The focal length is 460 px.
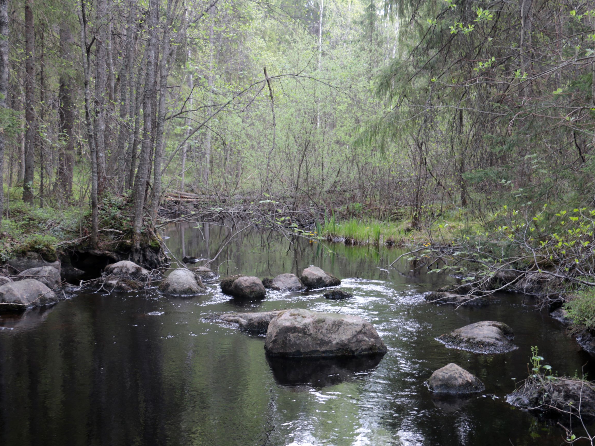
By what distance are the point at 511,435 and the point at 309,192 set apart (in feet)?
46.6

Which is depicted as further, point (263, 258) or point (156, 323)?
point (263, 258)

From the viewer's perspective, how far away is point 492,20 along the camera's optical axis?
8172 mm

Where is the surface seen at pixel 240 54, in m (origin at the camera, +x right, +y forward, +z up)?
(-3.57, 28.87, 10.67)

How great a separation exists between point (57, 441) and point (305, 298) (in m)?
5.32

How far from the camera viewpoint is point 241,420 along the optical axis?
426cm

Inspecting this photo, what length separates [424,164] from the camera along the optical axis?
9.73m

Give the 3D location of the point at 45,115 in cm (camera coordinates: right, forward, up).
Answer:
(-890, 1631, 382)

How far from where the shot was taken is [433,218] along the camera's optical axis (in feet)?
48.7

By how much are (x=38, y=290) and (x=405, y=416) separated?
7.02 metres

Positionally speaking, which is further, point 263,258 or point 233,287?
point 263,258

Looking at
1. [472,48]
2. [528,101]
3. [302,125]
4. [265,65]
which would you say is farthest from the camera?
[265,65]

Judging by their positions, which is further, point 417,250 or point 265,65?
point 265,65

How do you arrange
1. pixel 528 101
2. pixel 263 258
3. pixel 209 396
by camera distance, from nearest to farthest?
pixel 209 396 < pixel 528 101 < pixel 263 258

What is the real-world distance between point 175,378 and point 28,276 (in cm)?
567

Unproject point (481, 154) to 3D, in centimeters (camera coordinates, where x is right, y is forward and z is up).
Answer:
(338, 832, 125)

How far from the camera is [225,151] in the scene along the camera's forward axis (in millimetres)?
15097

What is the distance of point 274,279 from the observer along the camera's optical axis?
9.93m

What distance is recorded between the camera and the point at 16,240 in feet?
32.2

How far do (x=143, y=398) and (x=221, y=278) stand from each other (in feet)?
20.3

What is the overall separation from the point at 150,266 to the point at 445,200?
1033cm

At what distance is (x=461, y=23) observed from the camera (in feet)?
18.8

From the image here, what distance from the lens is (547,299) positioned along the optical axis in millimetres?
7264
